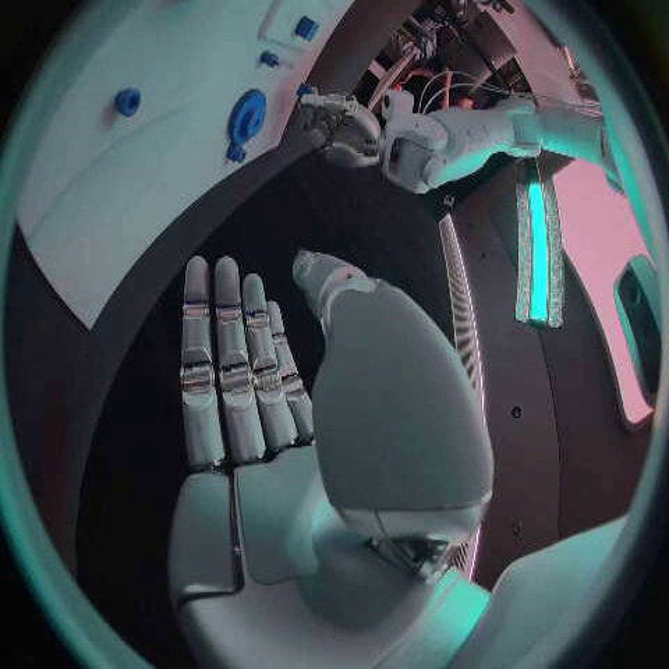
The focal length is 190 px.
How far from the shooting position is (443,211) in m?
2.398

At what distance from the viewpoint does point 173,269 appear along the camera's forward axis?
220 mm

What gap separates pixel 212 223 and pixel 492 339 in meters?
1.895

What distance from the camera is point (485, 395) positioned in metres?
1.129

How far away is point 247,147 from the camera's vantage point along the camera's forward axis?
21.3 centimetres

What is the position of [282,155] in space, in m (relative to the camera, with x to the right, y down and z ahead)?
(-0.116, -0.354, 0.375)

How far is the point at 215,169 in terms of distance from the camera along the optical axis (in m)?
0.181

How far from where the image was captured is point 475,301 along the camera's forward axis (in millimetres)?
1542

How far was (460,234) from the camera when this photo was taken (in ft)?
6.868

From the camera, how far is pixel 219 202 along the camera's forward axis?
25.6 centimetres

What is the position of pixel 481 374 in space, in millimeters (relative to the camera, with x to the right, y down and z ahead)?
(1244, 261, 1226)

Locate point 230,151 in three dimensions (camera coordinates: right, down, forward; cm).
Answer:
(-12.8, -19.0, 17.9)

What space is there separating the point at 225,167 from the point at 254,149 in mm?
71

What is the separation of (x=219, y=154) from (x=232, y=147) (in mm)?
19

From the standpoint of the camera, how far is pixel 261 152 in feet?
0.865
